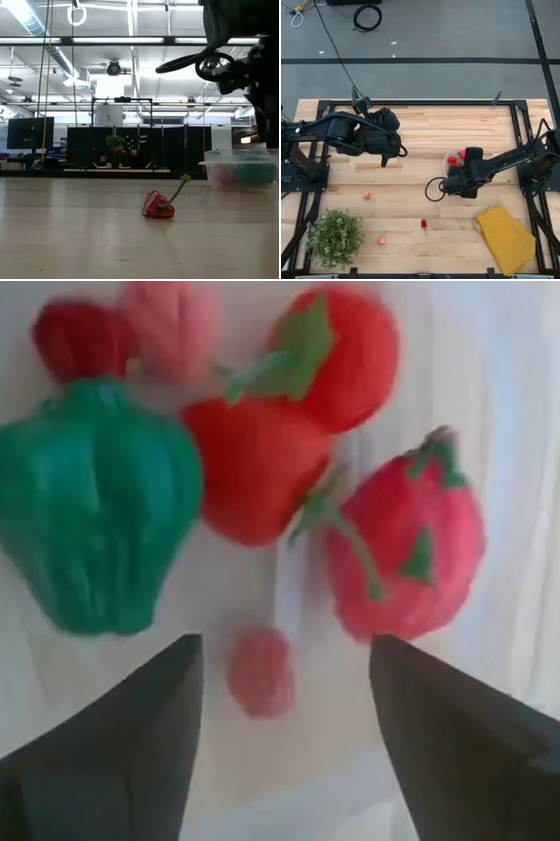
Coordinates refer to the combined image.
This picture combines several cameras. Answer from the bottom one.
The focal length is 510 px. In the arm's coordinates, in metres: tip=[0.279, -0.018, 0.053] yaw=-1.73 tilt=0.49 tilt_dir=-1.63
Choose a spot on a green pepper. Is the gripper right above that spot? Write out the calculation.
Green pepper: pixel (87, 514)
Going straight down, the gripper lands at: (179, 562)
Offset right in the picture ~ -0.037 m
Offset up in the picture ~ 0.028 m
Picture right, in the arm's axes = (cos(yaw), sin(yaw)) = (cos(-1.73), sin(-1.73)) = (-0.159, -0.987)
Picture up, in the arm's axes = (-sin(yaw), cos(yaw)) = (0.987, -0.159)
Move = offset right * picture right + offset up * picture up = -0.037 * (-0.159, -0.987) + 0.028 * (0.987, -0.159) = (0.034, 0.032) m
New position = tip + move = (0.279, -0.018) + (0.034, 0.032) = (0.313, 0.014) m
Length of the move = sqrt(0.034**2 + 0.032**2) = 0.047 m
Lined up (within 0.02 m)? 0.047 >= 0.02, so no
